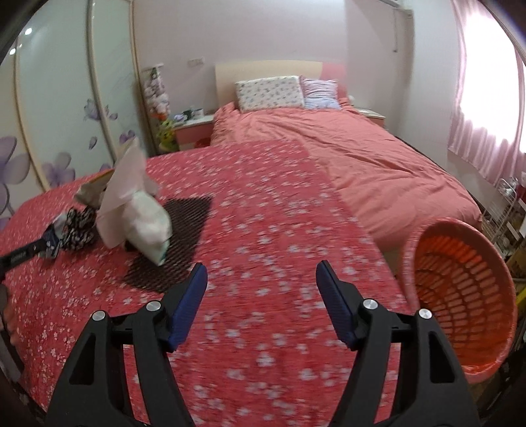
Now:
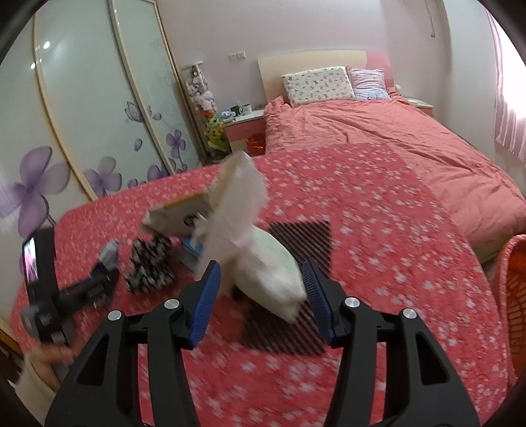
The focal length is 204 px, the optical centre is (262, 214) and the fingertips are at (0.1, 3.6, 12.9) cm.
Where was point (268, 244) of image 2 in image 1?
[148, 203]
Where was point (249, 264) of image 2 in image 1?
[129, 215]
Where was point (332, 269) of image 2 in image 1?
[203, 231]
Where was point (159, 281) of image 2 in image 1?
[83, 239]
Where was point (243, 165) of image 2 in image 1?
[132, 146]
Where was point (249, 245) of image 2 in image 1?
[131, 201]
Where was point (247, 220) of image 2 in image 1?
[131, 182]
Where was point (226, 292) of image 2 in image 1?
[122, 243]
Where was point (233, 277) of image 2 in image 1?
[122, 226]
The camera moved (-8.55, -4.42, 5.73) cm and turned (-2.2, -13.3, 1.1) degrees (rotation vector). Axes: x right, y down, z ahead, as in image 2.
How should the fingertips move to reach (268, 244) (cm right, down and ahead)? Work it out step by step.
In image 1: (148, 203)
Lens distortion: too large to triangulate
Depth by eye ≈ 16.8 cm
Right of the camera = (x − centre x) × depth / focal length = (268 − 262) × 16.8 / 204 = 0.5 cm
Down from the camera = (y − centre y) × depth / focal length = (244 − 214) × 16.8 / 204 = 2.5 cm
Offset = (right, down, depth) − fingertips = (0.5, 2.5, 16.8) − (0.1, 3.6, 12.9) = (0.4, -1.1, 3.9) cm
Is that point where the fingertips would close? no
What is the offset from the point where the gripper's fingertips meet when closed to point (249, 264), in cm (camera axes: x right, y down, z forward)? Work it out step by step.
In image 1: (129, 215)
Lens distortion: too large to triangulate
Depth by eye ≈ 14.8 cm
Right of the camera = (x − centre x) × depth / focal length = (249 − 262) × 14.8 / 204 = -0.9 cm
Down from the camera = (y − centre y) × depth / focal length = (264 − 214) × 14.8 / 204 = 3.6 cm
Offset = (right, down, depth) − fingertips = (-0.9, 3.6, 14.8) − (0.1, 3.6, 12.9) = (-1.0, 0.0, 1.9) cm
Is that point where the fingertips would close? no
